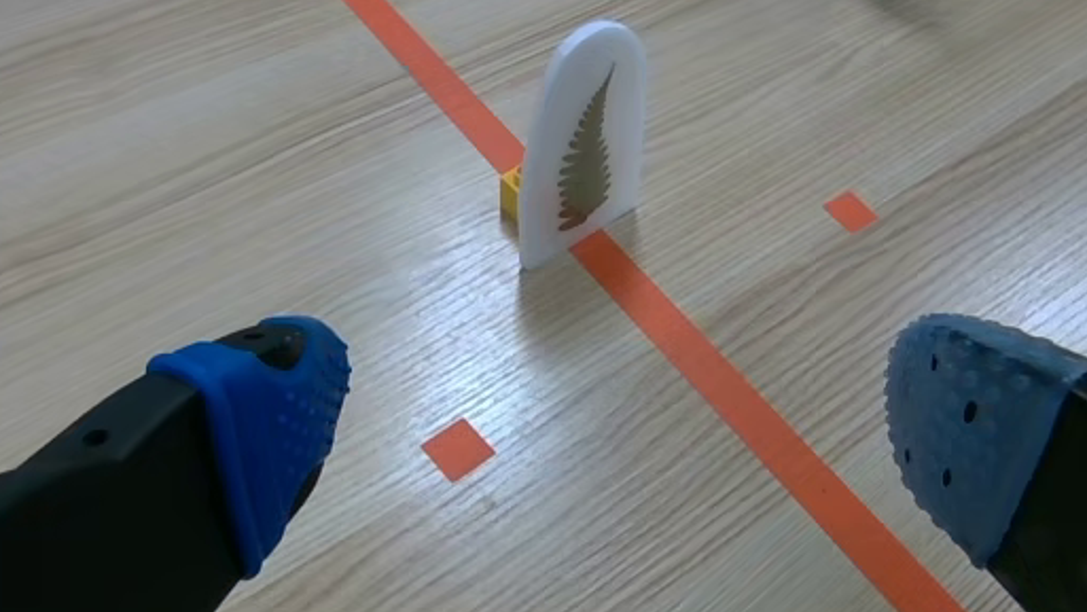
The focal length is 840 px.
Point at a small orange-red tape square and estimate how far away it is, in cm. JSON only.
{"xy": [456, 450], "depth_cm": 31.1}
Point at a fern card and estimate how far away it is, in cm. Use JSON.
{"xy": [583, 145], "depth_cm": 31.1}
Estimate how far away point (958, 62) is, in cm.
44.3
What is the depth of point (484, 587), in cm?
28.4
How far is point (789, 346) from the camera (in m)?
0.342
